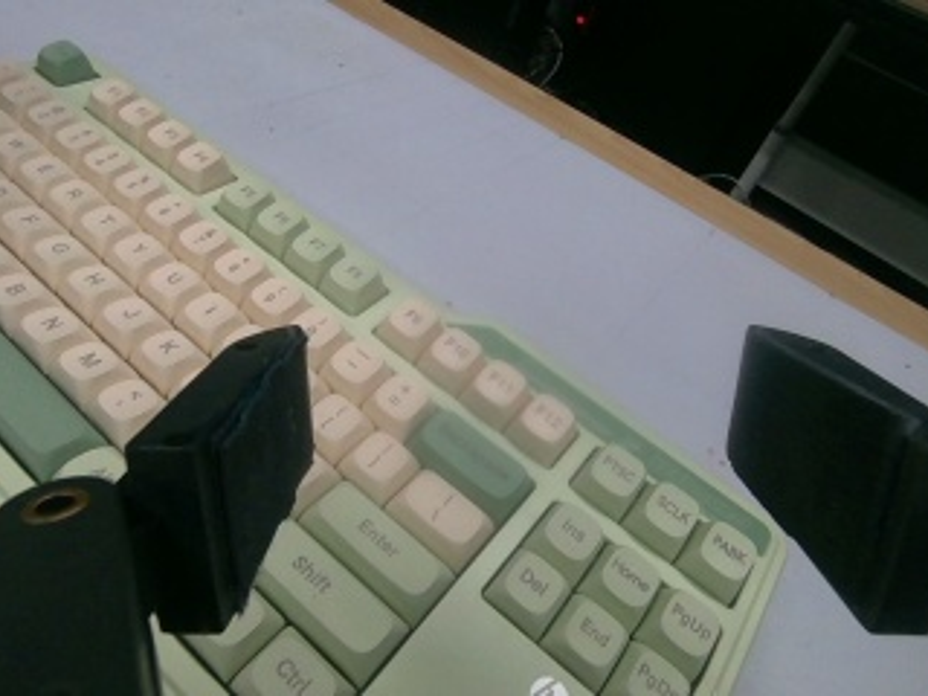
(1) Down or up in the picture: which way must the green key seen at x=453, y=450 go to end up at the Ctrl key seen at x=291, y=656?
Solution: down
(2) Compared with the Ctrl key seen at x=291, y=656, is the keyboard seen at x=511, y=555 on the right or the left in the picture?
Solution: right
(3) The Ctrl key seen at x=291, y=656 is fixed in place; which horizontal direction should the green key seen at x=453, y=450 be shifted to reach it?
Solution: left
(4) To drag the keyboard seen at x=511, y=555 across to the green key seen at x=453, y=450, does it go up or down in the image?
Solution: up
